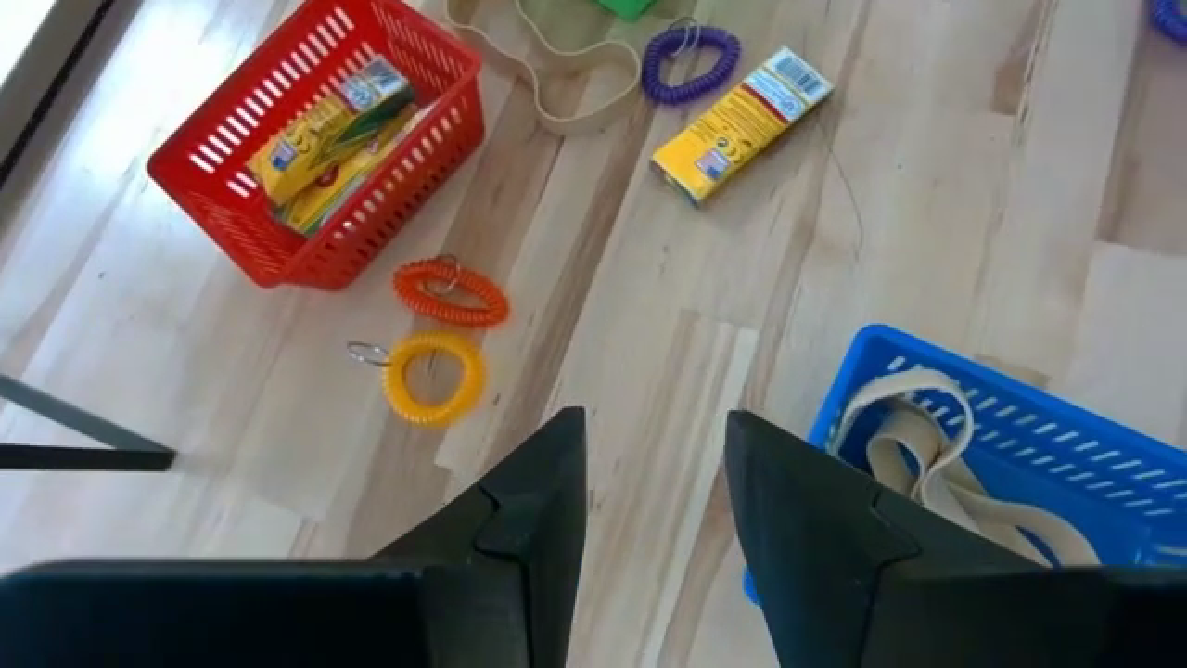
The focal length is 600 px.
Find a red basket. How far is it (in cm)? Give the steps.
Position in the image: (242, 128)
Edge pixels: (250, 56), (412, 214)
Size in the image = √((412 − 250)² + (214 − 56)²) = 226 px
Real size ≈ 11.8 cm
Depth = focal length × real size ÷ size in the image = 600 × 11.8 ÷ 226 = 31.3 cm
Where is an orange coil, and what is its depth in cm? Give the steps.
Position in the image: (453, 294)
Edge pixels: (396, 272), (509, 310)
Size in the image = √((509 − 396)² + (310 − 272)²) = 119 px
Real size ≈ 6.5 cm
Depth = focal length × real size ÷ size in the image = 600 × 6.5 ÷ 119 = 32.8 cm
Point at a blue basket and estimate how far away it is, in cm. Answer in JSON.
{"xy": [1039, 436], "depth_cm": 22.8}
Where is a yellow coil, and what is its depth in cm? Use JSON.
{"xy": [431, 377], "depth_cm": 31.3}
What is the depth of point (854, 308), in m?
0.287
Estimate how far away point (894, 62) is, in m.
0.316
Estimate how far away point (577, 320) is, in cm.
30.9
